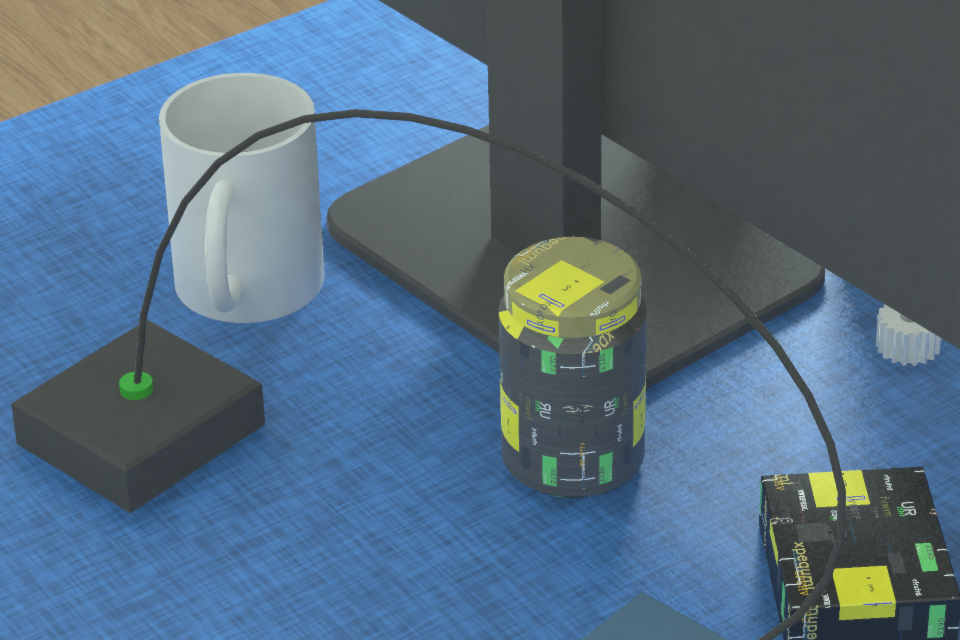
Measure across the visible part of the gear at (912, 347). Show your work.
True span ≈ 3.1 cm
Edges: (877, 326), (932, 359)
Apparent span = √((932 − 877)² + (359 − 326)²) = 64 px
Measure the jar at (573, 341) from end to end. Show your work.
True span ≈ 11.8 cm
Edges: (573, 237), (573, 497)
Apparent span = 497 − 237 = 260 px
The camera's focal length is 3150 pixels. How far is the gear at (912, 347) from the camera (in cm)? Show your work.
Distance = focal length × true span / apparent span = 3150 × 3.1 / 64 = 152.6 cm
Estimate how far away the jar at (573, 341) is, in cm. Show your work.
Distance = focal length × true span / apparent span = 3150 × 11.8 / 260 = 143.0 cm
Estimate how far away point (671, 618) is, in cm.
130.0
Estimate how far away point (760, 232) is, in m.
1.593
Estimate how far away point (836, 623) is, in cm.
133.9
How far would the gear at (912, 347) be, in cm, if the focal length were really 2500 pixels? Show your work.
Distance = focal length × true span / apparent span = 2500 × 3.1 / 64 = 121.1 cm
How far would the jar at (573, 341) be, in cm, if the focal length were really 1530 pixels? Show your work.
Distance = focal length × true span / apparent span = 1530 × 11.8 / 260 = 69.4 cm
